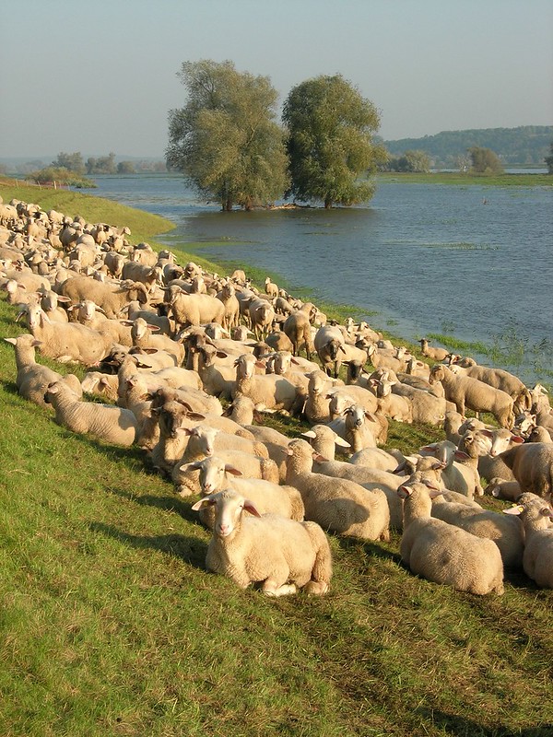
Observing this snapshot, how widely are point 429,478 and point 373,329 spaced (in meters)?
17.3

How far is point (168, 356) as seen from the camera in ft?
43.9

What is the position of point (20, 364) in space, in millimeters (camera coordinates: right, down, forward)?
(-3484, -56, 11141)

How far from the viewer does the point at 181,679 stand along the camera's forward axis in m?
5.20

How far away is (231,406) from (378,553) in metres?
3.75

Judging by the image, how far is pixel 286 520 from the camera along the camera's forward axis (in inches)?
279

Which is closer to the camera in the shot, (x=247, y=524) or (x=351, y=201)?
(x=247, y=524)

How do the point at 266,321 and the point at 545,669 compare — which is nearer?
the point at 545,669

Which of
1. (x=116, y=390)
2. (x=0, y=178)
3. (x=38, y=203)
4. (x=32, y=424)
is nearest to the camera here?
(x=32, y=424)

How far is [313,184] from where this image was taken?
74.9 meters

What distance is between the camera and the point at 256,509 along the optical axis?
22.0 ft

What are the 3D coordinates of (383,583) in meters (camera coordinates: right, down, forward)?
(0.95, 1.91, 7.27)

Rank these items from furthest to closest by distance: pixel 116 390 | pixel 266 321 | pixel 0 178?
1. pixel 0 178
2. pixel 266 321
3. pixel 116 390

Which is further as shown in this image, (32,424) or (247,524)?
(32,424)

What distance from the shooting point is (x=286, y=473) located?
29.6 feet

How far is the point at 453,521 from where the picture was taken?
841 centimetres

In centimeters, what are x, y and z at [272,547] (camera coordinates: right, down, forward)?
(-3, 147, 669)

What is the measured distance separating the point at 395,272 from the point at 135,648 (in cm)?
3475

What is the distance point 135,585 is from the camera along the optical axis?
610cm

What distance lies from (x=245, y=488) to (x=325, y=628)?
180 cm

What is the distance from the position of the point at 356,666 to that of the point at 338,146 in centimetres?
7026

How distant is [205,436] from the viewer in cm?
833

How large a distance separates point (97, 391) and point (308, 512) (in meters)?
4.35
